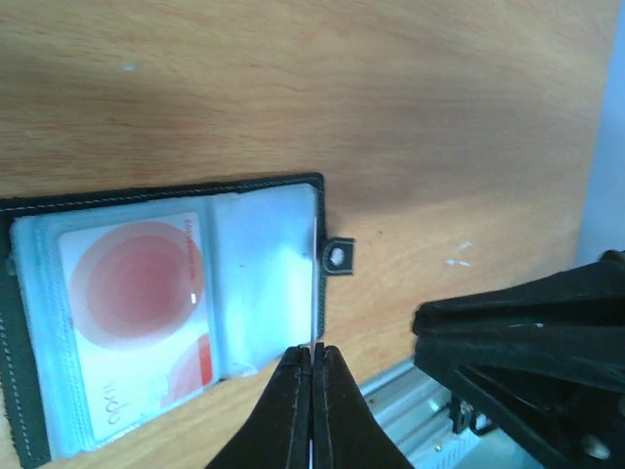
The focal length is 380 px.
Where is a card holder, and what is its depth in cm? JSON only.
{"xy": [198, 278], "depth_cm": 17.1}
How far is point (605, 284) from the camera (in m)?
0.135
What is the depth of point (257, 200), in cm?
18.6
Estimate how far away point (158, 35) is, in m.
0.152
